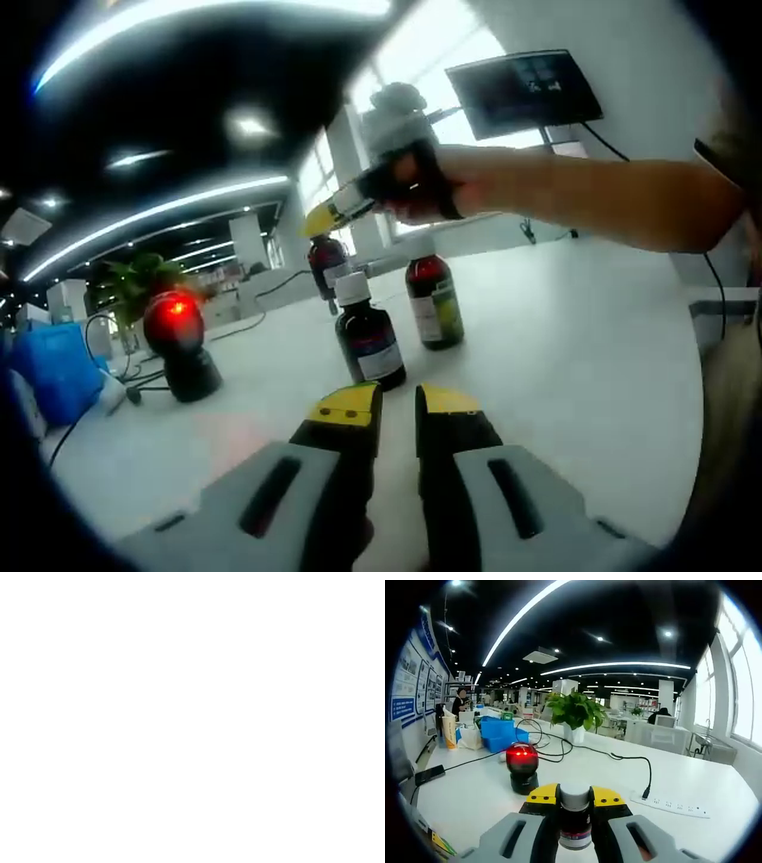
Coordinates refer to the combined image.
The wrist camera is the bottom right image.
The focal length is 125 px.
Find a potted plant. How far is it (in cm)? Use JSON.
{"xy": [575, 712], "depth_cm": 69.0}
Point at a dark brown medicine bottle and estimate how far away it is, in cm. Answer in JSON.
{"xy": [575, 823], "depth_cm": 8.7}
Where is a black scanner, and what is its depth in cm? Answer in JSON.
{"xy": [522, 767], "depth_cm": 27.1}
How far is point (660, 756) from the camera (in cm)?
60.5
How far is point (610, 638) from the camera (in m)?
2.501
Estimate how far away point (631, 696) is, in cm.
463.2
